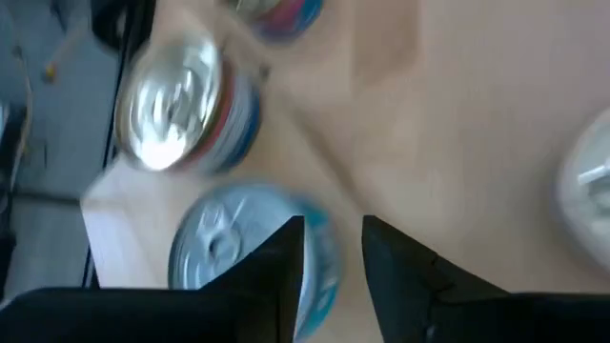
The camera sees the blue tin seen at [224, 250] at a depth of 15.1 cm.
Between the spot at pixel [274, 171] and the spot at pixel [134, 22], the one that comes first in depth is the spot at pixel [274, 171].
The camera's distance to the spot at pixel [375, 102] comes out to 21.5 cm.
The picture puts the spot at pixel [2, 70] at a depth of 181.6 cm.
The camera sees the spot at pixel [373, 67] at a depth of 22.1 cm.
